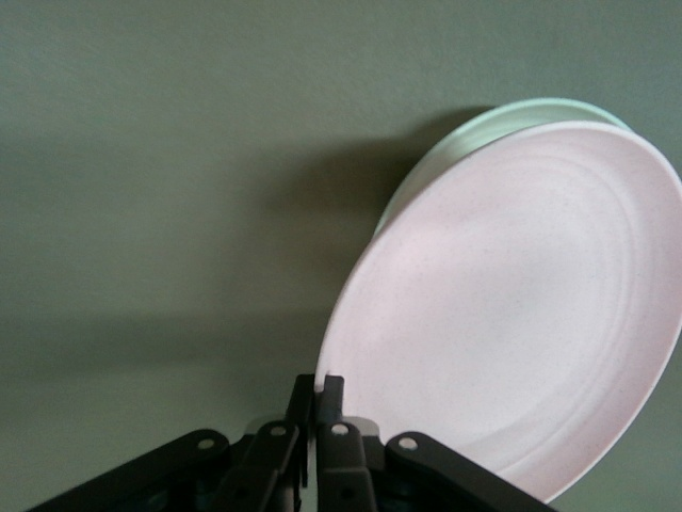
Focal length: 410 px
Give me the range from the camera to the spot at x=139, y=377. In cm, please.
21.3 centimeters
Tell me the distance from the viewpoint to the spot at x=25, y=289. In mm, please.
187 millimeters
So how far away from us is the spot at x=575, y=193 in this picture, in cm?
16.9 centimeters
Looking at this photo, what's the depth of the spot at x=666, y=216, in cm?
17.4 centimeters
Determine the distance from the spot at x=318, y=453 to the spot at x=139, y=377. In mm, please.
142 millimeters
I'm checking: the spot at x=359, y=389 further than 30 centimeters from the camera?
Nope
